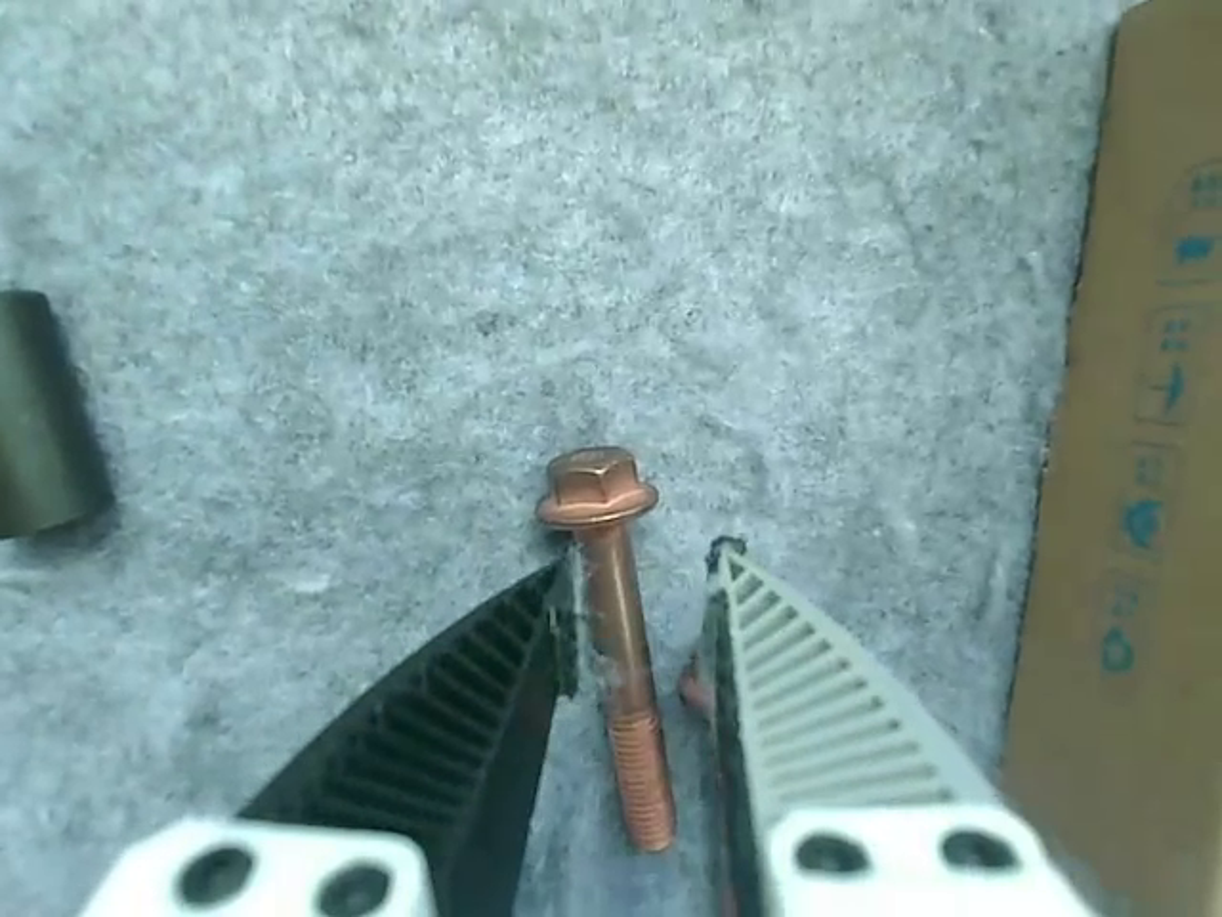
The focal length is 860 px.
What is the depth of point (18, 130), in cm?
13.2
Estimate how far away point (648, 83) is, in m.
0.149
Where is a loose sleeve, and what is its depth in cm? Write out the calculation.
Pixel: (41, 411)
Endpoints: (57, 319), (57, 528)
Apparent size = 528 - 319 = 209 px
Physical size ≈ 3.1 cm
Distance from the camera = focal length · physical size / apparent size = 860 · 3.1 / 209 = 12.8 cm
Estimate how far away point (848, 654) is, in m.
0.100
